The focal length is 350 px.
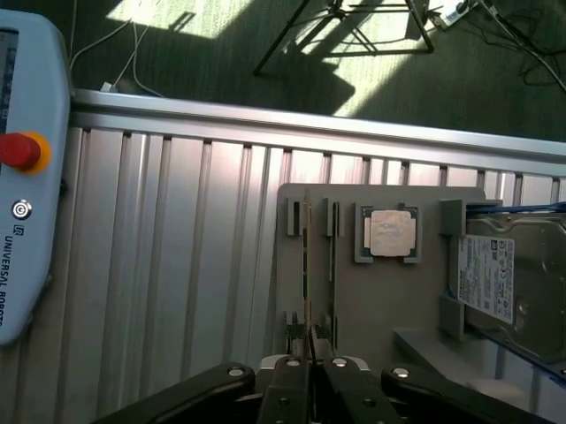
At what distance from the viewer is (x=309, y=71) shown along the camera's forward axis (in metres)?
1.185

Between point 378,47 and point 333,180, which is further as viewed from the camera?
point 378,47

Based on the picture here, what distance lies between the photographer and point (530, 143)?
358 millimetres

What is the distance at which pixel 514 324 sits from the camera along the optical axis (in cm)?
24.7

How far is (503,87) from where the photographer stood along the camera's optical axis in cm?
120.9

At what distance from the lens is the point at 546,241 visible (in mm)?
221

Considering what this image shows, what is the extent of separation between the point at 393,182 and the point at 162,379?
302 millimetres

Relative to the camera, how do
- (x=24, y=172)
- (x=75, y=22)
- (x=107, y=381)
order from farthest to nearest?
1. (x=75, y=22)
2. (x=107, y=381)
3. (x=24, y=172)

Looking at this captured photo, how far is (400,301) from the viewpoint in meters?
0.343

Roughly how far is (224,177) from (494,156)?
0.278m

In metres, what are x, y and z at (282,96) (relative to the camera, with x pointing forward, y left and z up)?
(1.178, -0.002, 0.406)

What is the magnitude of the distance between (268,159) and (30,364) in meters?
0.307

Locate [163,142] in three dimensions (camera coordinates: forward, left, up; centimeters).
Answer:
(34.5, 11.8, 7.3)

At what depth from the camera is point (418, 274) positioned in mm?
344

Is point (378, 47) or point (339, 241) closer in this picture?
point (339, 241)

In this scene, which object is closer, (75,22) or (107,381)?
(107,381)

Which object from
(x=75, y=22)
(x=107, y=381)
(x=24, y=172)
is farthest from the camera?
(x=75, y=22)

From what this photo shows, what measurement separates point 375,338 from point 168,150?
0.910 feet

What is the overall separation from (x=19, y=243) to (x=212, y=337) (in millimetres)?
192

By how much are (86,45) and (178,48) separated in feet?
1.015

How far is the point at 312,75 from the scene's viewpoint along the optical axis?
1.185 metres

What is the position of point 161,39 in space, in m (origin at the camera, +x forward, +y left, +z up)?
(1.173, 0.410, 0.603)

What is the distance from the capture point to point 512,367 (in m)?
0.353
